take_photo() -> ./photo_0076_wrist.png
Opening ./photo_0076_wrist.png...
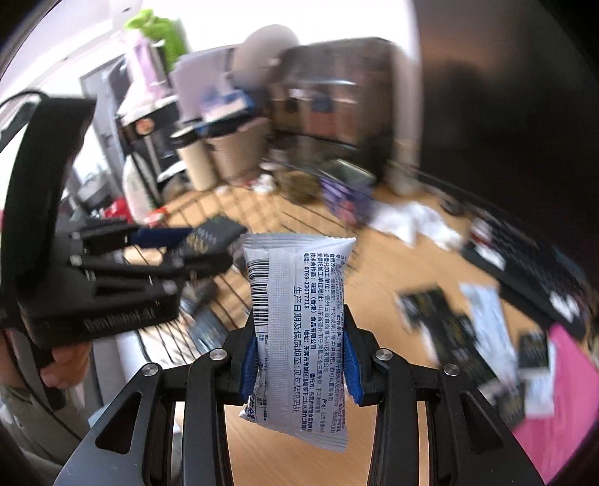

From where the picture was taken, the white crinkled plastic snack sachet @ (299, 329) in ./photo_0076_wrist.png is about 0.092 metres away.
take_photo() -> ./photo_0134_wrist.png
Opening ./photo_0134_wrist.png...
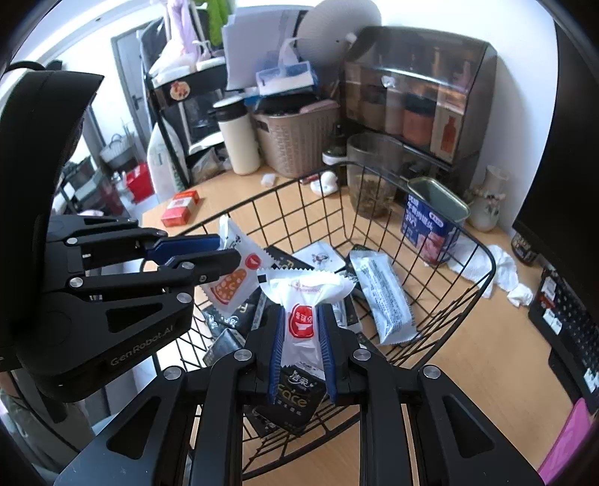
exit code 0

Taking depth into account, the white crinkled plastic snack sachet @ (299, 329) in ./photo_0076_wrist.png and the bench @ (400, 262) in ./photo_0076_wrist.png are 0.259 metres apart.
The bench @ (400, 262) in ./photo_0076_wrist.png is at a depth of 0.308 metres.
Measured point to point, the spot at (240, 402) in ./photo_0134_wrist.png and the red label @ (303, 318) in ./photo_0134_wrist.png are 0.063 metres apart.
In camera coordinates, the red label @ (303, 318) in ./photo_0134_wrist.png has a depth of 0.120 metres.
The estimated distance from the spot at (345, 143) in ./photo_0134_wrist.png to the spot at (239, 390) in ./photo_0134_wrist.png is 0.389 metres.
